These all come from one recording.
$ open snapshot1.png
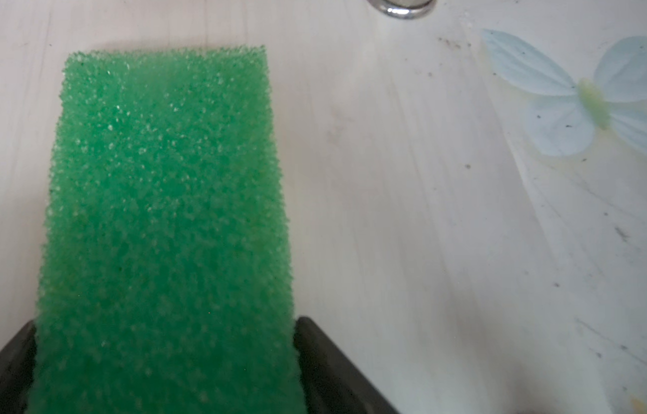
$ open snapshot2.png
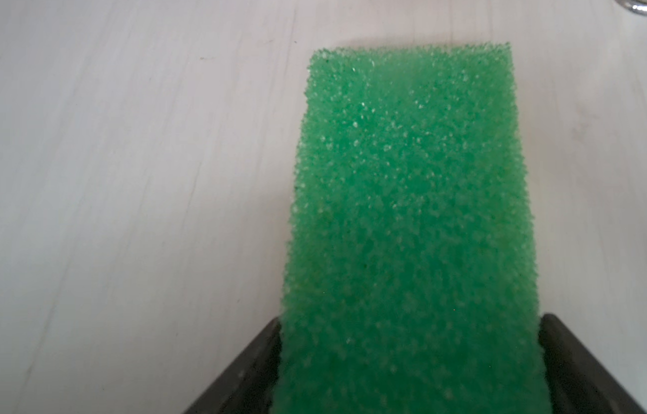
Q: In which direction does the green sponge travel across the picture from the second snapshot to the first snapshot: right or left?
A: left
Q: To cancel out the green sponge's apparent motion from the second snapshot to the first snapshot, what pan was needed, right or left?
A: left
